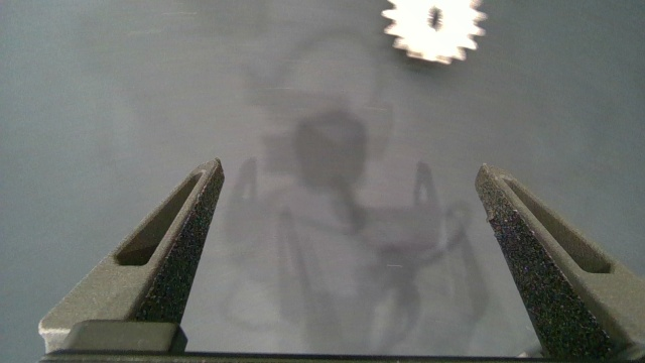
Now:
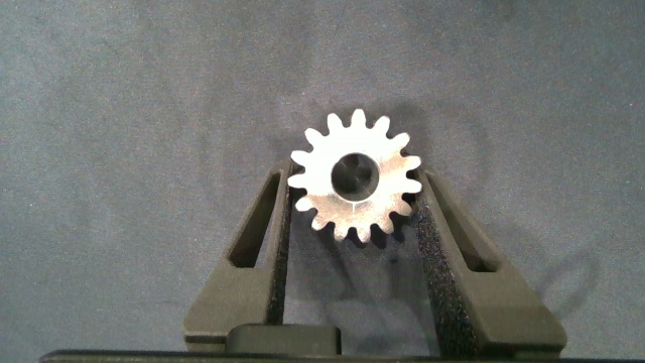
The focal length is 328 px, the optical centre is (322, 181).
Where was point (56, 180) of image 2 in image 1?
out of view
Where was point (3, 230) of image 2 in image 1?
[169, 27]
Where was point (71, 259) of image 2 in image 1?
[214, 59]
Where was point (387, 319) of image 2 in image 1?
[423, 144]
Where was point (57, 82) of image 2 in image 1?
out of view
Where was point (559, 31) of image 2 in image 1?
out of view
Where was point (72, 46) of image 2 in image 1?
out of view
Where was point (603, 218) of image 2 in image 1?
[567, 101]
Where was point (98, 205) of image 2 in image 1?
[244, 23]
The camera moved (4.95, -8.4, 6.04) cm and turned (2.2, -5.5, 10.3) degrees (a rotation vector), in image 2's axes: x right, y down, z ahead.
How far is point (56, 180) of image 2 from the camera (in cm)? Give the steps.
Match in image 1: out of view, so can't triangulate
Depth ~ 13.0 cm
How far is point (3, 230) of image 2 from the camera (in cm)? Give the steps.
Match in image 1: (169, 27)
Lens distortion: small
Corrected for the turn = (169, 27) rotated by (-2.2, 5.5, -10.3) degrees = (185, 73)
Parallax in x = 185 - 3 = 182 px
Pixels from centre = 185 - 322 = -137 px
Depth = (focal length * move right - pixels from centre * move ahead) / parallax = (328 * 4.95 - (-137) * 6.04) / 182 = (1623.6 - (-827.48)) / 182 = 2451.08 / 182 = 13.5 cm
